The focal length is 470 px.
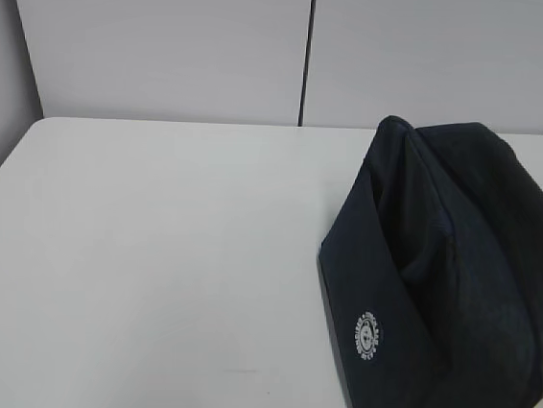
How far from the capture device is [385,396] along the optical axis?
36.7cm

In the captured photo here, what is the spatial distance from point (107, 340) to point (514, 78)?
717 millimetres

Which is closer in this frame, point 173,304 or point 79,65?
point 173,304

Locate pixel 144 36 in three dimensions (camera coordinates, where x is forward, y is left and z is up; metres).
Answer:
(0.700, 0.188, 0.249)

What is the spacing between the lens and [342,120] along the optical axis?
0.808 m

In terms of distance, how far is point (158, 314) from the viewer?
47.2 centimetres

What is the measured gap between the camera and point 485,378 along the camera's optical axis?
0.306m

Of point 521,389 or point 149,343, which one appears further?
point 149,343

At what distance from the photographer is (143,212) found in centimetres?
58.2

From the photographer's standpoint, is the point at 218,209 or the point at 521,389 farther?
the point at 218,209

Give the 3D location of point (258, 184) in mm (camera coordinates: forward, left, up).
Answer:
(634, 17, 26)

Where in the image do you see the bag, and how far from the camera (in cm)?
(441,281), 33.6 cm

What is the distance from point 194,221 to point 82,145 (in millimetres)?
234

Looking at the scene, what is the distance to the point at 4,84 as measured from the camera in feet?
2.317

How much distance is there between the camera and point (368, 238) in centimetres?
42.6

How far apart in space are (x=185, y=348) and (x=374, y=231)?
0.676 ft

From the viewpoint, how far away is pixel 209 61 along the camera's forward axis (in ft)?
2.392

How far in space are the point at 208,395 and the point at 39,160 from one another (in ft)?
1.383
